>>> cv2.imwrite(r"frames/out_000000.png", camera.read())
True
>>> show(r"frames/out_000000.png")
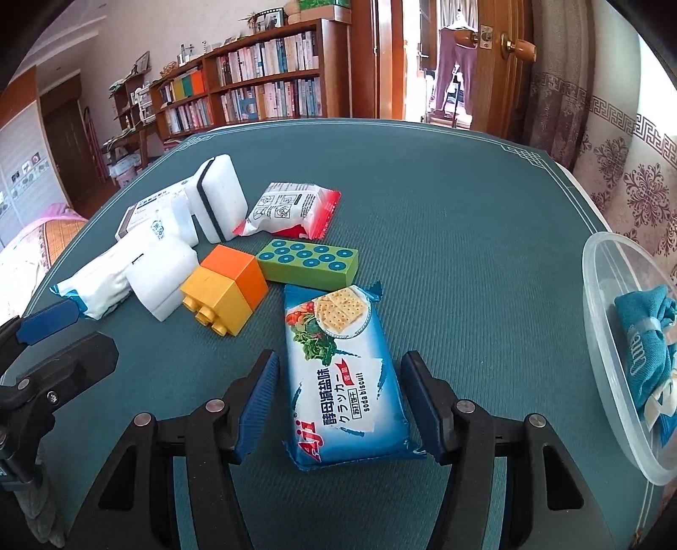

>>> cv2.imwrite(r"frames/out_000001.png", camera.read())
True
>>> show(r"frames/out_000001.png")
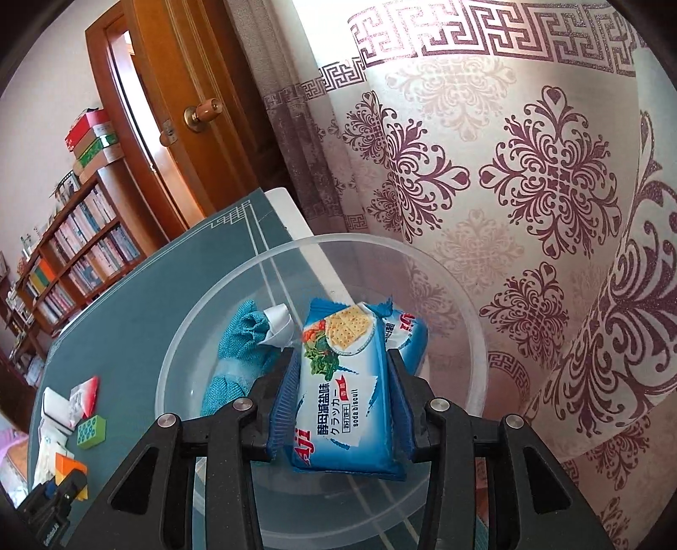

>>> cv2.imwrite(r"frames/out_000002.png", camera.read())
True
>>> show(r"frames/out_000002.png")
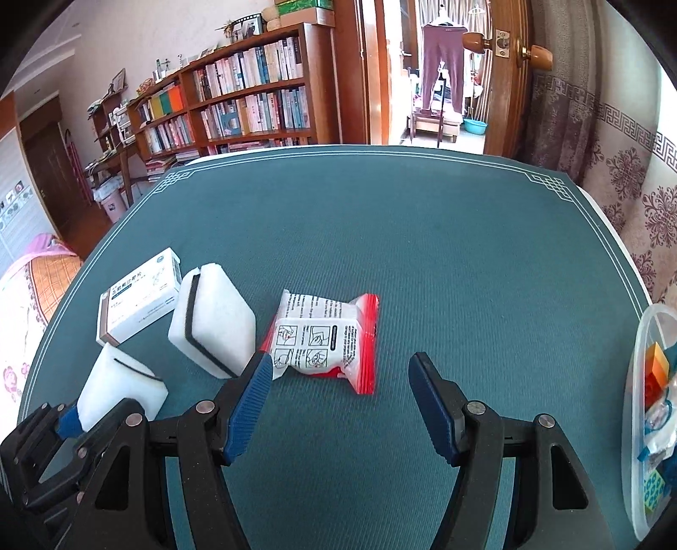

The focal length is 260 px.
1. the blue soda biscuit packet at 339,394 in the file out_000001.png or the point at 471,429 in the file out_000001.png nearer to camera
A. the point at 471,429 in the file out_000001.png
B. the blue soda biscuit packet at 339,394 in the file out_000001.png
A
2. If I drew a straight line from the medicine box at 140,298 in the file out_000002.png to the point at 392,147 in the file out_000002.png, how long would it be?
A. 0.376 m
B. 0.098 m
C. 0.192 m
A
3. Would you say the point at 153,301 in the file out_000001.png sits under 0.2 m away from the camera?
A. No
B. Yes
A
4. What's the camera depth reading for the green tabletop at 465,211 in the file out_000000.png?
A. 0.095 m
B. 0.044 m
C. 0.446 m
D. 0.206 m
D
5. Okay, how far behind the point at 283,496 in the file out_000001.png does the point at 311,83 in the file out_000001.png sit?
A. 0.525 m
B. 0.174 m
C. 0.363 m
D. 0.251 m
C
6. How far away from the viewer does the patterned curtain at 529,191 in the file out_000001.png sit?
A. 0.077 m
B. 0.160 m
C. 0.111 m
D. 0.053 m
B
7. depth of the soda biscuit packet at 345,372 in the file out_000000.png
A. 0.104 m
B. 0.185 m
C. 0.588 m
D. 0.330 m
A
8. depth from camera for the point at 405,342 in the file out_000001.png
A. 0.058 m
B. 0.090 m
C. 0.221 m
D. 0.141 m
D
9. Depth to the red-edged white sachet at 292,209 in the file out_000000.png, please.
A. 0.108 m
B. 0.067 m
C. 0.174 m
C
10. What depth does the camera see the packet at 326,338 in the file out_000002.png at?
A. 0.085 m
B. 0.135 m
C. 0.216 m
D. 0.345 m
B
